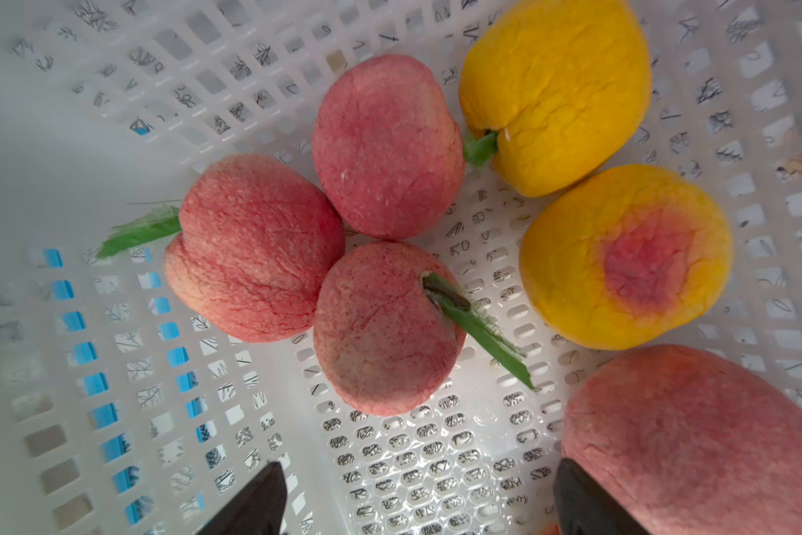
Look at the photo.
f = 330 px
> sideways move needed to align with the white basket at [759, 81] (centimetres)?
right 10 cm
> Align with the green leaf at [158, 225]: left or right?
left
> What's the forward offset of the green leaf at [158, 225] from the fingertips along the tool axis (centimetres)?
~5 cm
> Tell me the distance from the camera to the white basket at [759, 81]. Use centimetres.
~10 cm
